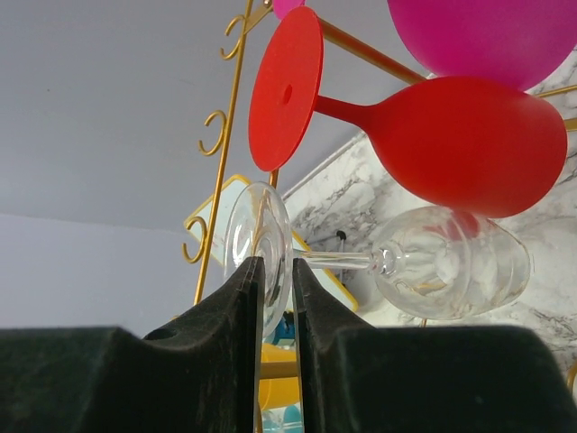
[request] Nearer to camera: the spot at pixel (x=502, y=50), or the spot at pixel (x=235, y=373)?
[reply] The spot at pixel (x=235, y=373)
[request] Not the pixel distance, the real one: how far is the spot at pixel (x=425, y=297) from the spot at pixel (x=502, y=50)?
[reply] 14.6 cm
[request] What's the 3D distance the spot at pixel (x=344, y=276) to the spot at pixel (x=189, y=304)?
[reply] 58.4 cm
[request] Any idea how far the spot at pixel (x=91, y=115) is from the spot at pixel (x=235, y=373)?
[reply] 61.1 cm
[request] Please compare the spot at pixel (x=344, y=276) and the spot at pixel (x=425, y=297) and say which is nearer to the camera.
[reply] The spot at pixel (x=425, y=297)
[request] How far is the spot at pixel (x=302, y=113) from me, looking through this camera?
[reply] 15.0 cm
